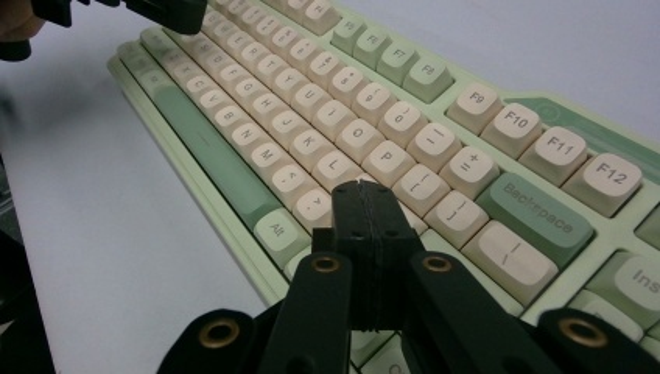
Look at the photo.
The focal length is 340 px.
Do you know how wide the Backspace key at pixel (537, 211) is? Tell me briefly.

Looks like 17 millimeters.

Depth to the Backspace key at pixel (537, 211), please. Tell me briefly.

It's about 120 millimeters away.

